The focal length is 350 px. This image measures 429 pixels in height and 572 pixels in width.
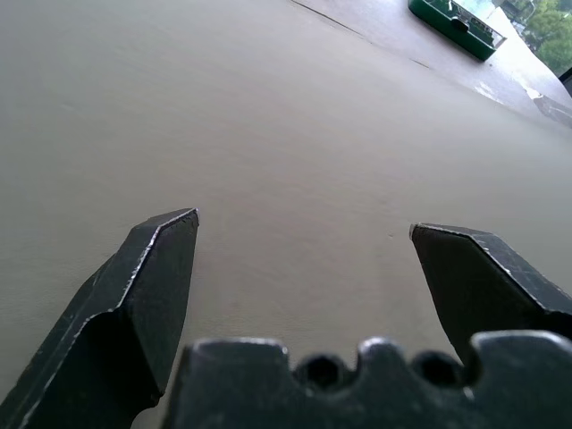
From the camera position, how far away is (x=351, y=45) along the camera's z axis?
25.3 cm

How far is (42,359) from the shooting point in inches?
2.03

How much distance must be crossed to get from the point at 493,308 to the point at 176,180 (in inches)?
3.81

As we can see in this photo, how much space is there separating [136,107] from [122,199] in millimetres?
43

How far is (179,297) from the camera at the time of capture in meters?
0.09

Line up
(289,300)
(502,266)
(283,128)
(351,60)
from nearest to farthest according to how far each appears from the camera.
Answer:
(502,266), (289,300), (283,128), (351,60)

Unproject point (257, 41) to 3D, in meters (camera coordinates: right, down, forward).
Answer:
(-0.013, -0.096, 0.194)

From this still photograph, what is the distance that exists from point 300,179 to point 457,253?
0.259 feet

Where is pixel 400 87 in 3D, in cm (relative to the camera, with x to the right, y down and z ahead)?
(8.5, -9.0, 24.9)

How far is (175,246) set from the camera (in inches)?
3.32

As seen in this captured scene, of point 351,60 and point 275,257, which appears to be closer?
point 275,257

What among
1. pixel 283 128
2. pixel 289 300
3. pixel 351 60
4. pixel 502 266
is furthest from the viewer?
pixel 351 60

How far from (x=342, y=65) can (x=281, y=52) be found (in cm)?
4.9

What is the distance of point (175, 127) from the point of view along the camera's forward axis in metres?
0.13

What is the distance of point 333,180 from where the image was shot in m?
0.16

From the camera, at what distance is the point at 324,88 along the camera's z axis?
19.9 centimetres

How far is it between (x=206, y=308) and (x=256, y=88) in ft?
0.37

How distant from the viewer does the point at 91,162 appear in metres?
0.11

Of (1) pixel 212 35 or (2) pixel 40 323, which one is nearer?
(2) pixel 40 323

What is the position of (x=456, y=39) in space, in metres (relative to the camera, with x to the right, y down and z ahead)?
(0.188, -0.187, 0.374)

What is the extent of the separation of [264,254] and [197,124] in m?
0.06

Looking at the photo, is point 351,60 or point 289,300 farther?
point 351,60

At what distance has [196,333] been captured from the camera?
0.09 metres
